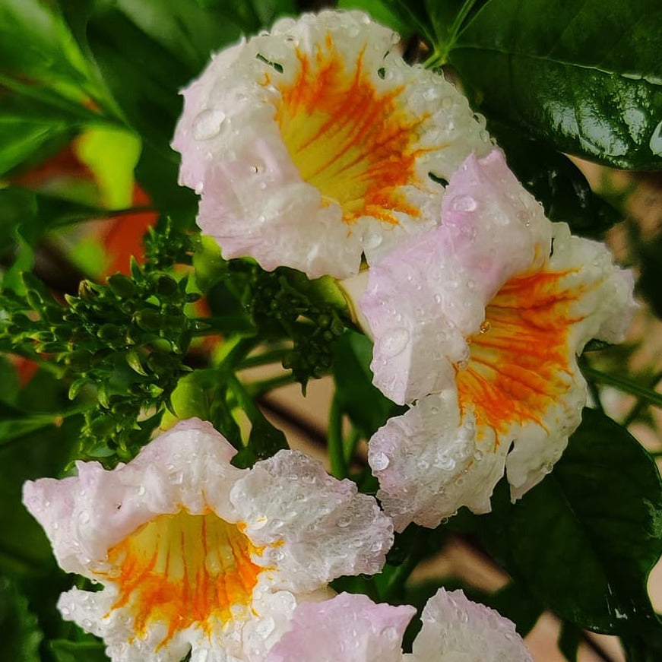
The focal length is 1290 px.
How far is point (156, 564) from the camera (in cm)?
21.2
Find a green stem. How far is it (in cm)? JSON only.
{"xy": [336, 440], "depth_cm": 27.2}
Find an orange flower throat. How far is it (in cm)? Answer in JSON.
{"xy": [349, 136], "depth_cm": 22.0}
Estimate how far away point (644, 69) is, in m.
0.206
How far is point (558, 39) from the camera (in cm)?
21.3
